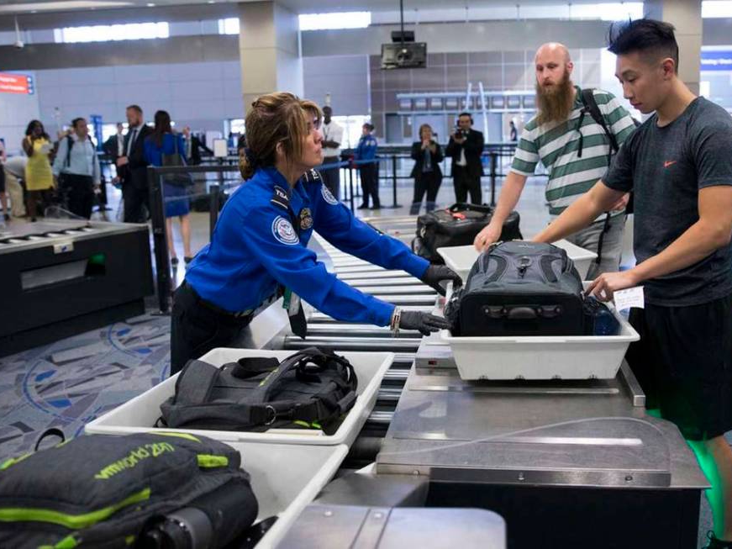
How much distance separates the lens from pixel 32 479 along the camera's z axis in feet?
2.93

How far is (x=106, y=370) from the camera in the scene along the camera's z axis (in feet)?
14.8

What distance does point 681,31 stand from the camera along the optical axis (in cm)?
1250

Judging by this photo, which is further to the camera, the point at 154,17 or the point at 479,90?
the point at 479,90

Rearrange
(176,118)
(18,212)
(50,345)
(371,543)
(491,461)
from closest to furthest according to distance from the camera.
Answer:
(371,543) < (491,461) < (50,345) < (18,212) < (176,118)

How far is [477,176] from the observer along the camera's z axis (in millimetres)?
11100

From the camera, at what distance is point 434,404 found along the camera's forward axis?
1.54m

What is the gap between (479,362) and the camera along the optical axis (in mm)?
1572

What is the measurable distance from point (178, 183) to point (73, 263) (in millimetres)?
1162

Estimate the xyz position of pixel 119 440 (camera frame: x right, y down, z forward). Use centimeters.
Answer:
(-35, 24, 101)

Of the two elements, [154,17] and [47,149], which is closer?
[47,149]

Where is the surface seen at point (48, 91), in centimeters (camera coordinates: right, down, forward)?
(-1058, -610, 2347)

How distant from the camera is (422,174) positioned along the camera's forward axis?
39.0ft

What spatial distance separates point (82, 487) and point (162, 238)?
16.8 ft

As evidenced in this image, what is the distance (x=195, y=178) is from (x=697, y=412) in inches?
201

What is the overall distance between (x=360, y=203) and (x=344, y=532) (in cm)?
1261

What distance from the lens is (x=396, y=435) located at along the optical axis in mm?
1390

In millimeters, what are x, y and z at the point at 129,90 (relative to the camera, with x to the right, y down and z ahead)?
(-7680, -5963, 22898)

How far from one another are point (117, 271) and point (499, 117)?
17.1 meters

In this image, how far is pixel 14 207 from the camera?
12.4 metres

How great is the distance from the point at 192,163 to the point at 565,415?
35.5 feet

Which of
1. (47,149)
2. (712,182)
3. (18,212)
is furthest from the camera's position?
(18,212)
